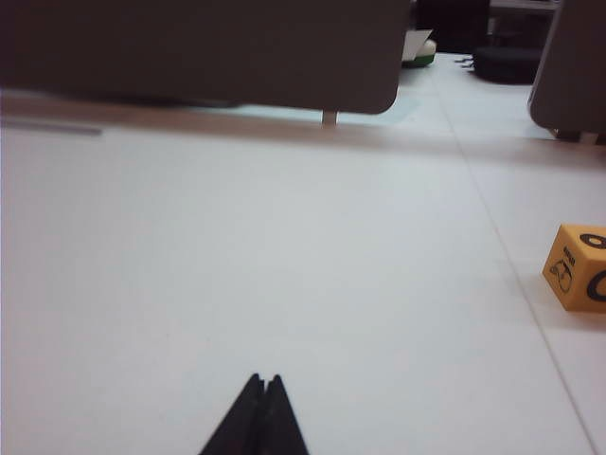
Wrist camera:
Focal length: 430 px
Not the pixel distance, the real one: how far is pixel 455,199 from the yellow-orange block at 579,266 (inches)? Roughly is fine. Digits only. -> 7
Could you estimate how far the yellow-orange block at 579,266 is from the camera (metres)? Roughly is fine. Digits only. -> 0.33
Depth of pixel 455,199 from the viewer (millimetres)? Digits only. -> 504
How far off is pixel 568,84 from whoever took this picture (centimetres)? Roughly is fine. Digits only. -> 64
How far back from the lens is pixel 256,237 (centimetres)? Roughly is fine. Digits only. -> 42
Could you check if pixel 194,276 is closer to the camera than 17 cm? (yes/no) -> No.
